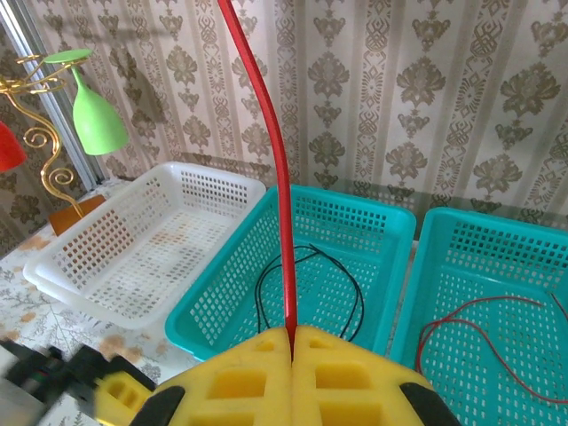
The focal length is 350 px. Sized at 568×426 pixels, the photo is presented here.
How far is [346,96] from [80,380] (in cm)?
51.1

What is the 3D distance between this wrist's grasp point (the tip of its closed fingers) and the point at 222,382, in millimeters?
27

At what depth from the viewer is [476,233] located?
0.563 m

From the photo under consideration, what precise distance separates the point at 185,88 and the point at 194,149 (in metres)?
0.137

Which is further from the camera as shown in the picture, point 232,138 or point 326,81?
point 232,138

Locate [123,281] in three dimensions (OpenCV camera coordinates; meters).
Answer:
(-0.294, 0.124, 0.622)

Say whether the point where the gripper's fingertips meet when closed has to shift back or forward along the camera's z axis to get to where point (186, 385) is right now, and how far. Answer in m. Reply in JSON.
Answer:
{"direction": "back", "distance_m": 0.029}

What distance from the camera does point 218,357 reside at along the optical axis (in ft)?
0.243

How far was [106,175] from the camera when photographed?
3.075ft

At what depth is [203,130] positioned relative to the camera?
2.364 feet

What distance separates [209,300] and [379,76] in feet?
1.372

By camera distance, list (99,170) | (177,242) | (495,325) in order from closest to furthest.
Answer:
(495,325)
(177,242)
(99,170)

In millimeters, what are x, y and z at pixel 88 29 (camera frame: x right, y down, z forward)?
(-388, -358, 671)

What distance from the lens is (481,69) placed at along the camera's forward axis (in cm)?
47.2

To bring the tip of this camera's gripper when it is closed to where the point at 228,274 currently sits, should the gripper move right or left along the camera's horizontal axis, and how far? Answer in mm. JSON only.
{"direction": "left", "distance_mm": 90}

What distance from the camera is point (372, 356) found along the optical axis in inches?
2.89

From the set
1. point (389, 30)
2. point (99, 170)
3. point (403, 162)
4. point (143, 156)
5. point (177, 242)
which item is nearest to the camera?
point (389, 30)

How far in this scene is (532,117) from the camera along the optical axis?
0.484 meters

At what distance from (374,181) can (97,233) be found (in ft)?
1.687

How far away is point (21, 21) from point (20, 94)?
0.144 meters

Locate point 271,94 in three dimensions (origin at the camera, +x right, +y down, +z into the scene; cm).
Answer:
(-2.7, -20.9, 61.3)

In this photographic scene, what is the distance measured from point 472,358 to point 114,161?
0.884 meters

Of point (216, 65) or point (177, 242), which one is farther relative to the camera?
point (177, 242)

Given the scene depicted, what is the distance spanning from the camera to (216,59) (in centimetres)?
60.9

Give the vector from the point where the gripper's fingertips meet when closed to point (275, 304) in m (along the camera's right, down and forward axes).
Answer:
(-0.019, 0.115, 0.475)

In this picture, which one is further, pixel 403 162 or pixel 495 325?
pixel 403 162

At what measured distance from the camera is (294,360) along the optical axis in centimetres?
7.2
